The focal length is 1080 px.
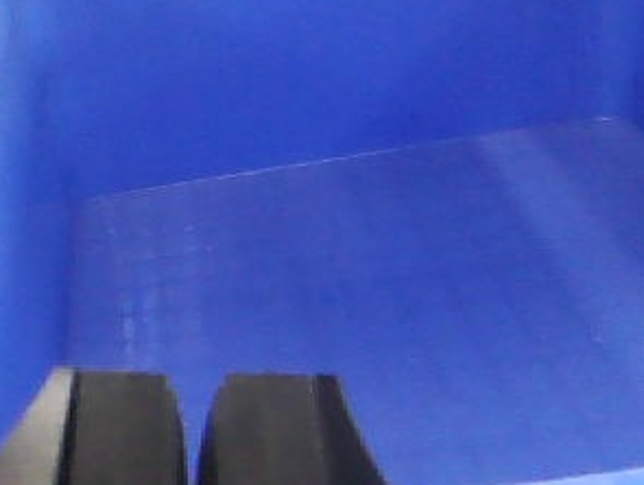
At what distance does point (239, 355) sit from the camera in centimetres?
45.3

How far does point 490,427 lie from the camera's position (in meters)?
0.407

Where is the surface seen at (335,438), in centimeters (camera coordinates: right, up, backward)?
(0.1, -1.9, -10.6)

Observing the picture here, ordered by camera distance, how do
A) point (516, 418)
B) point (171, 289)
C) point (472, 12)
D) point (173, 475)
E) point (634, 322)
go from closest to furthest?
point (173, 475) → point (516, 418) → point (634, 322) → point (171, 289) → point (472, 12)

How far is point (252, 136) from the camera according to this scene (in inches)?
22.50

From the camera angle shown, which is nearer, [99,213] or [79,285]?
[79,285]

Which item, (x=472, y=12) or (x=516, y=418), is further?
(x=472, y=12)

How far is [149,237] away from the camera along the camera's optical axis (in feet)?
1.761

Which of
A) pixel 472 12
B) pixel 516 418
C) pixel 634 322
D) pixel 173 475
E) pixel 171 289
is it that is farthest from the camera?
pixel 472 12

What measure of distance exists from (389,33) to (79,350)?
0.227 m

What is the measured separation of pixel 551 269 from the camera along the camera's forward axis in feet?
1.595

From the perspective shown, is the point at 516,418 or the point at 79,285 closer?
the point at 516,418

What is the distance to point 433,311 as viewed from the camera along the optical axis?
0.469m

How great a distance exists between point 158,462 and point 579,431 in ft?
1.053

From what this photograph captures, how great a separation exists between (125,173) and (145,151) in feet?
0.055

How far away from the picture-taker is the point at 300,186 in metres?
0.566

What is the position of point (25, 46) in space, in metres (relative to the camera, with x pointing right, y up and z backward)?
(-0.137, 0.091, -0.485)

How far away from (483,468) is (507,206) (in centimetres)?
17.4

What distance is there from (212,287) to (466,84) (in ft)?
0.590

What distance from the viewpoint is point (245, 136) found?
22.47 inches

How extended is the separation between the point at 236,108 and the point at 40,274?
0.174 metres

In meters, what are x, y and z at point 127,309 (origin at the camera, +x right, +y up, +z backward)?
(-0.088, -0.031, -0.487)

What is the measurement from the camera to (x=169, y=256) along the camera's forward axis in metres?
0.522
